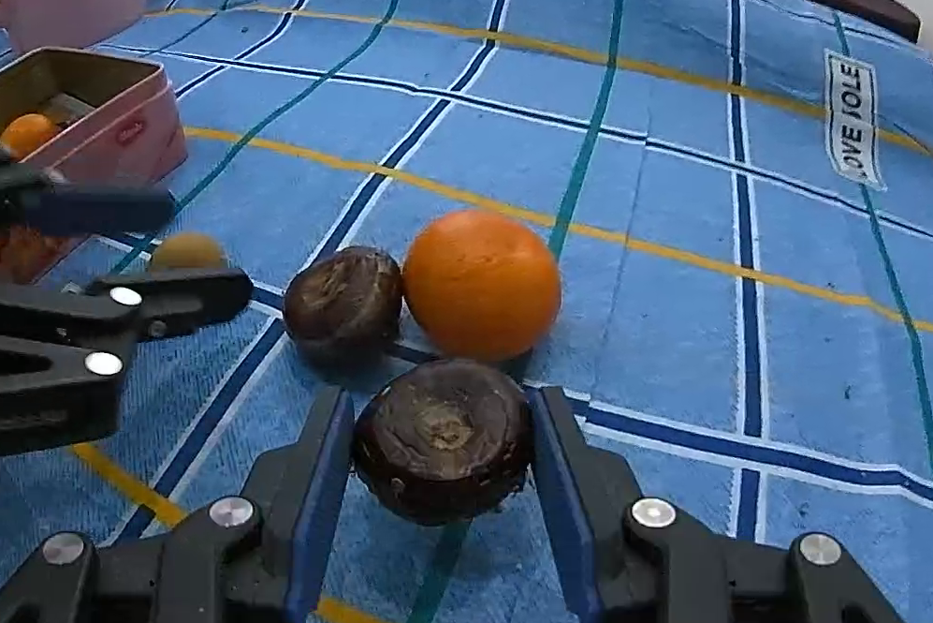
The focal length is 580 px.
Is the orange at pixel x=478, y=274 too wide to grasp if the fingers open to 0.7in?
Yes

To place the blue cloth at pixel x=795, y=350 at the orange at pixel x=478, y=274, which direction across the image would it travel, left or right?
left

